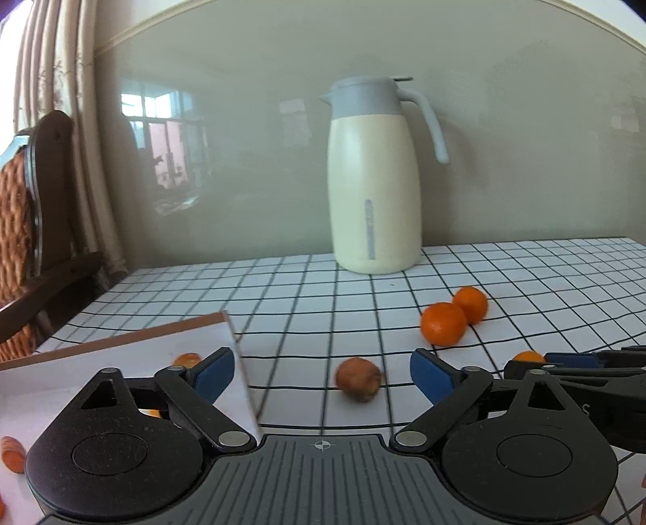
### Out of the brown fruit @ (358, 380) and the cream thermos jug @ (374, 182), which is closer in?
brown fruit

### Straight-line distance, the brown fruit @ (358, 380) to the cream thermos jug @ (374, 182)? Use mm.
253

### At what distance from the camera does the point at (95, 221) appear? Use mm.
512

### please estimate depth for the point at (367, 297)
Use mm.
355

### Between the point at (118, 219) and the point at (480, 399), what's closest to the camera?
point at (480, 399)

